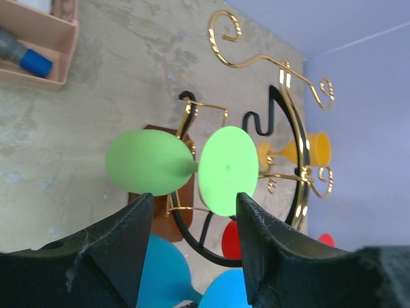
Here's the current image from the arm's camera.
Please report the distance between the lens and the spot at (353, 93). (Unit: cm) approx. 82.3 cm
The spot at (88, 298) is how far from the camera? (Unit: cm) approx. 6.6 cm
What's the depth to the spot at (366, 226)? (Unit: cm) approx. 76.6 cm
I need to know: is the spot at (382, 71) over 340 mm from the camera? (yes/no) yes
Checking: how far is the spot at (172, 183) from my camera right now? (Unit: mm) approx. 253 mm
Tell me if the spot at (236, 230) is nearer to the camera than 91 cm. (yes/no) yes
